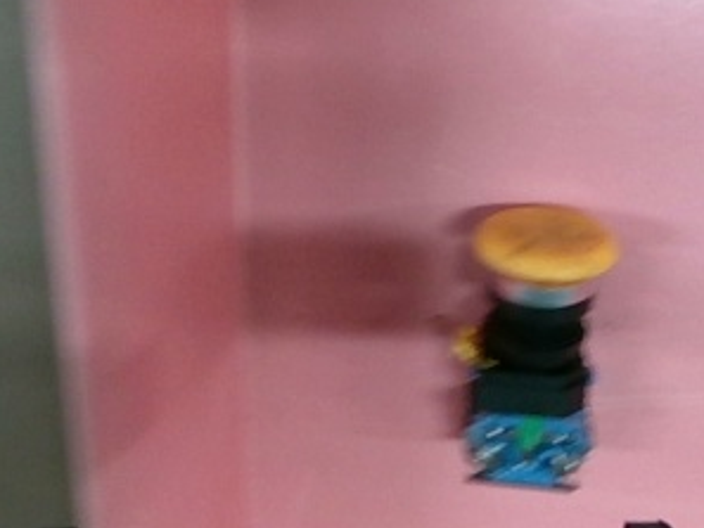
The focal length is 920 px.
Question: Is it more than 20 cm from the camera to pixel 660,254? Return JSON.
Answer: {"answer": true}

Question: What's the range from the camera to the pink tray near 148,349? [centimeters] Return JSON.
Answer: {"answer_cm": 23.3}

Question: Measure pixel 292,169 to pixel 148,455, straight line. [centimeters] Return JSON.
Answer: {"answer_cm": 9.0}

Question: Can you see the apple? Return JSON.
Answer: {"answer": false}

